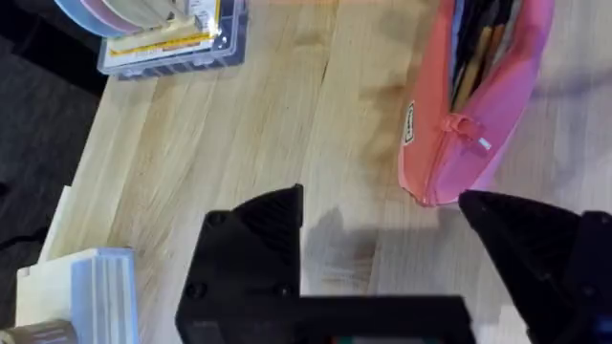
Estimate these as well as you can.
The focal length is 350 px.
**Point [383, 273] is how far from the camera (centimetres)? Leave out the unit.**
32.5

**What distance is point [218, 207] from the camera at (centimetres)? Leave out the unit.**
39.4

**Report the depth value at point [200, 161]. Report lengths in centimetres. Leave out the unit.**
41.6

